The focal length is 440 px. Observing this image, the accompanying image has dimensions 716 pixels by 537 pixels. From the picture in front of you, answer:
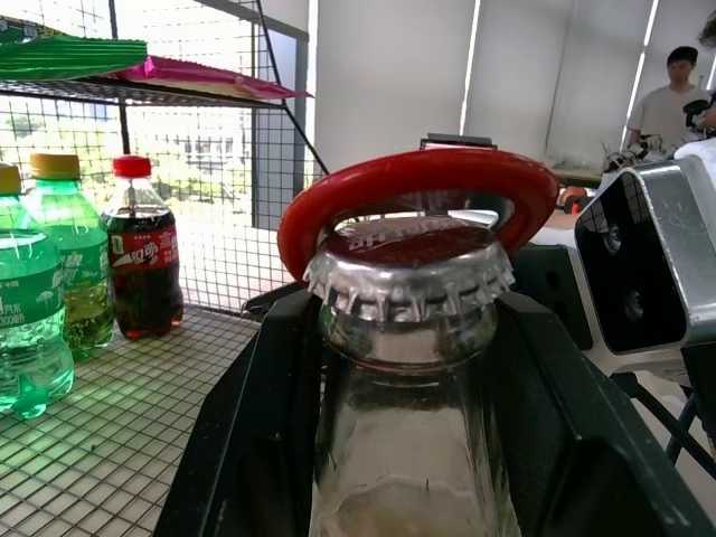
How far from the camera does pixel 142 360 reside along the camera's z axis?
362 mm

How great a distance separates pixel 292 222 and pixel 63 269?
1.043 ft

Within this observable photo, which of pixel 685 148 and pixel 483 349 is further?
pixel 685 148

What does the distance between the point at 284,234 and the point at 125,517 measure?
0.728ft

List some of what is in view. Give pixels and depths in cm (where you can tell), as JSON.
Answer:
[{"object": "glass", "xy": [403, 436]}, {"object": "silver crown cap", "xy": [405, 275], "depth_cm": 6.8}, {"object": "red bottle opener", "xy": [416, 185], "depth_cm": 6.3}, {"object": "person", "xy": [671, 95]}]

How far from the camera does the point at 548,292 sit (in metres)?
0.139

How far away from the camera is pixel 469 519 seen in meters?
0.084

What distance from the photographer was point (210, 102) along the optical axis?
0.347m

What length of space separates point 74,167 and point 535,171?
1.145ft

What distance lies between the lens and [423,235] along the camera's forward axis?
0.078 metres

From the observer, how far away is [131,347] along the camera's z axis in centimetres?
37.9

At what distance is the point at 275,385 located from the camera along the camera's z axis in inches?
2.66

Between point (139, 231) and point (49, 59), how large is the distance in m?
0.209

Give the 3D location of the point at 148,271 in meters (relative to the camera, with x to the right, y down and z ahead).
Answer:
(-0.178, 0.000, 0.375)

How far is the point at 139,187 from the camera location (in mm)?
370

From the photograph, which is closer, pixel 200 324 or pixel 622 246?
pixel 622 246

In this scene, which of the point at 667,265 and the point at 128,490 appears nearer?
the point at 667,265

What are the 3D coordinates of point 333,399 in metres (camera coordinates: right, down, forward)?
(-0.004, 0.024, 0.083)
